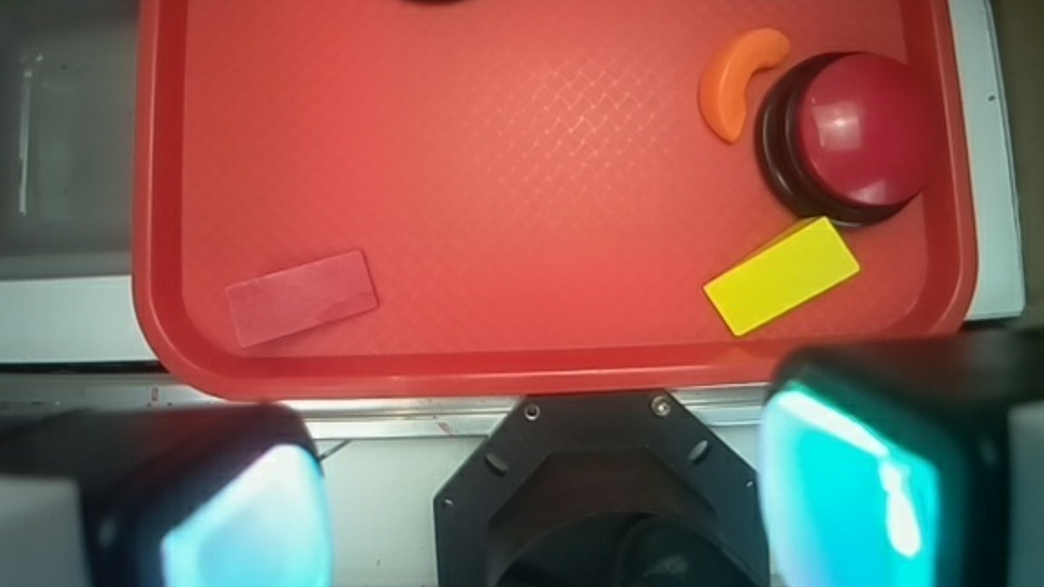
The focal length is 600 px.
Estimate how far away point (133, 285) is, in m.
0.282
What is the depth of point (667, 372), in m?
0.283
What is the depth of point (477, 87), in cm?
31.0
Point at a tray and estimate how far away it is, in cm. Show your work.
Position in the image: (513, 153)
Endpoints: (139, 110), (955, 80)
Size in the image = √((955 − 139)² + (110 − 80)²) = 817 px
True size ≈ 42.0 cm
Distance from the camera = focal length × true size / size in the image = 600 × 42.0 / 817 = 30.8 cm
